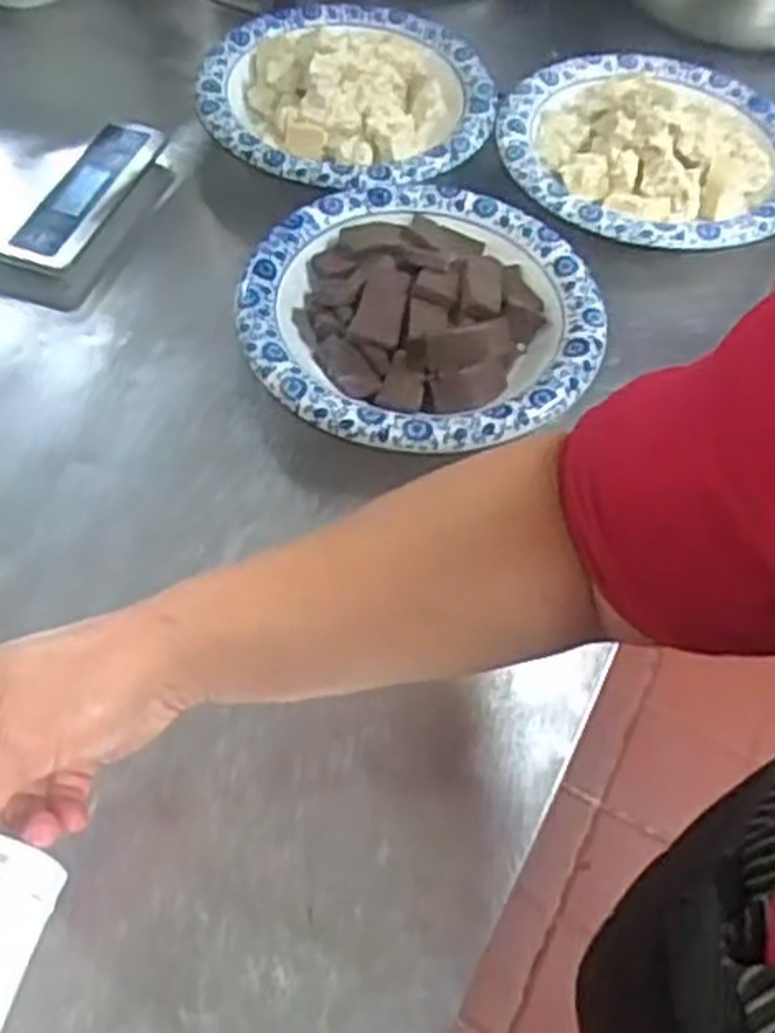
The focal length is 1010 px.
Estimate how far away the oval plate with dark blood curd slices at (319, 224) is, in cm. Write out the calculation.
Edges: (234, 317), (607, 317)
Physical size ≈ 23.2 cm
Apparent size = 607 - 234 = 373 px
Depth = focal length × physical size / apparent size = 1010 × 23.2 / 373 = 62.8 cm
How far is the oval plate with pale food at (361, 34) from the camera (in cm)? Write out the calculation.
Edges: (197, 113), (492, 81)
Physical size ≈ 21.8 cm
Apparent size = √((492 - 197)² + (113 - 81)²) = 297 px
Depth = focal length × physical size / apparent size = 1010 × 21.8 / 297 = 74.1 cm
